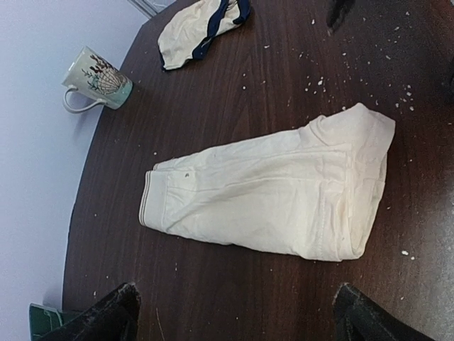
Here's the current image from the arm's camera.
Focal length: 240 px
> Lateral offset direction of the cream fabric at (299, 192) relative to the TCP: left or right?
right
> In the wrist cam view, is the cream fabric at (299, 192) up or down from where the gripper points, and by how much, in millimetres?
4 millimetres up
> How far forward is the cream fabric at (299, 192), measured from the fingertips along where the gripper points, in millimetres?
93 millimetres
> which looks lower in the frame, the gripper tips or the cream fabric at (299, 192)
the gripper tips
